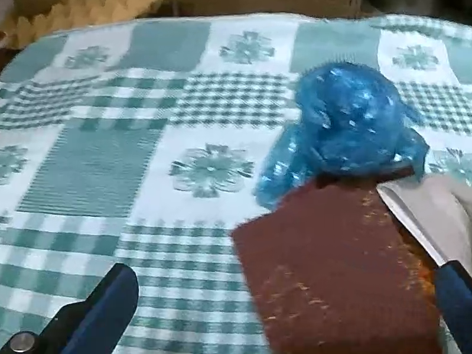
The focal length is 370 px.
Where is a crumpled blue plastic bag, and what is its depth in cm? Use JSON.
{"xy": [344, 125], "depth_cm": 12.7}
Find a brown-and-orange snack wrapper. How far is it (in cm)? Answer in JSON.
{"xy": [337, 320], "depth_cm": 12.2}
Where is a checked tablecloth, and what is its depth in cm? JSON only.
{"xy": [95, 166], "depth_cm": 20.5}
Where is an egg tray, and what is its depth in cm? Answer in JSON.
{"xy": [95, 6], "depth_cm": 53.2}
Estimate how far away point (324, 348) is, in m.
0.12
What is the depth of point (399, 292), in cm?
12.3
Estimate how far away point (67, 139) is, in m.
0.22
